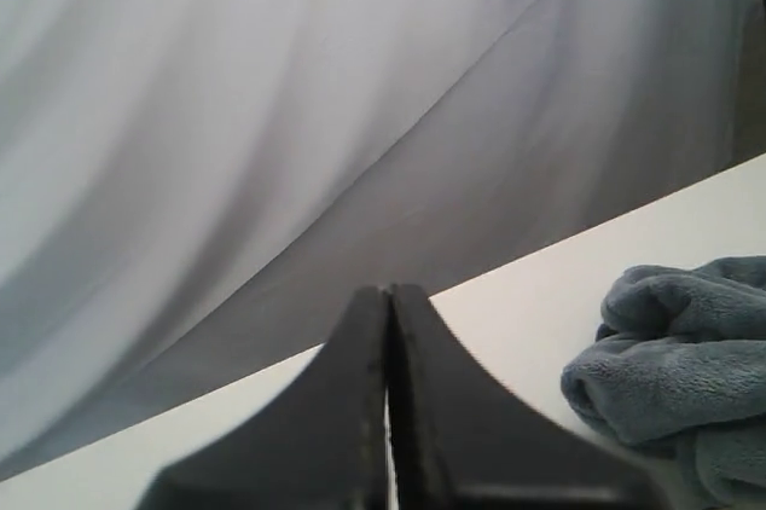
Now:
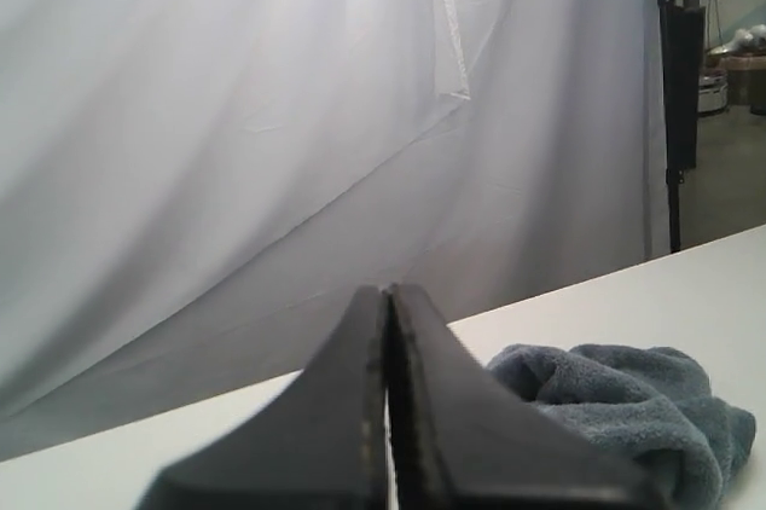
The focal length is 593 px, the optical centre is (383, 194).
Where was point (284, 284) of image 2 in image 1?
[385, 207]
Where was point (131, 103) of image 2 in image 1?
[205, 49]
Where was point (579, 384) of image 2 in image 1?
[720, 319]
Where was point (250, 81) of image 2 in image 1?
[317, 4]
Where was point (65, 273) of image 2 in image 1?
[181, 222]
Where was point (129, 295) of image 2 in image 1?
[242, 235]
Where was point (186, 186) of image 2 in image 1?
[274, 124]
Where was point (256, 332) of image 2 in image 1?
[366, 255]
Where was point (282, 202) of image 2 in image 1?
[370, 126]
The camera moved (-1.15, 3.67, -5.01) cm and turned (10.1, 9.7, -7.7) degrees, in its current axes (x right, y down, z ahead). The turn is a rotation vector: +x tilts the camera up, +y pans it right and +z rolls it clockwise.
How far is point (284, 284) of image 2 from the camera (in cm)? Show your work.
In image 1: (385, 207)
Lens distortion: small
With the camera's turn undone = (385, 207) rotated by (-10.1, -9.7, 7.7) degrees = (274, 307)
Shift in y = 307 − 284 = 23 px
Pixels from centre = 307 − 194 = 113 px
Depth = (focal length × move down − pixels from centre × move ahead) / shift = (593 × 3.67 − 113 × (-5.01)) / 23 = (2176.31 − (-566.13)) / 23 = 2742.44 / 23 = 119.2 cm
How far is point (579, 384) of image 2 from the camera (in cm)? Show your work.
In image 1: (720, 319)
Lens distortion: small
With the camera's turn undone = (720, 319) rotated by (-10.1, -9.7, 7.7) degrees = (587, 457)
Shift in y = 457 − 384 = 73 px
Pixels from centre = 457 − 194 = 263 px
Depth = (focal length × move down − pixels from centre × move ahead) / shift = (593 × 3.67 − 263 × (-5.01)) / 73 = (2176.31 − (-1317.63)) / 73 = 3493.94 / 73 = 47.9 cm
